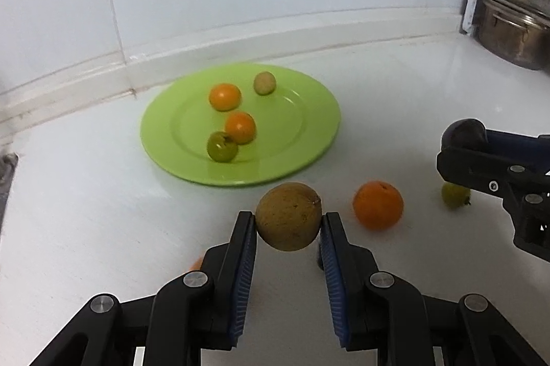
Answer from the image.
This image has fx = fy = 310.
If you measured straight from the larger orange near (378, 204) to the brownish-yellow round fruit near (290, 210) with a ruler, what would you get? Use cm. 13.6 centimeters
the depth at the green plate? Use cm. 34.6 centimeters
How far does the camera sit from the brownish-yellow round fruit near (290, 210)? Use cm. 10.9 centimeters
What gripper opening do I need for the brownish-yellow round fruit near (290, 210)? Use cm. 2.4 centimeters
